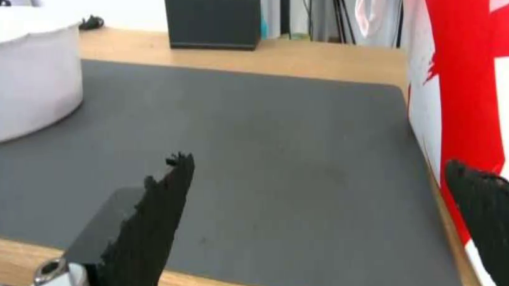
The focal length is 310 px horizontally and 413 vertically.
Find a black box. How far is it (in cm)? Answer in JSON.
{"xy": [207, 17], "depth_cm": 69.0}
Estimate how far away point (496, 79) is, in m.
0.18
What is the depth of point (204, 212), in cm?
29.5
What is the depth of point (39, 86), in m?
0.37
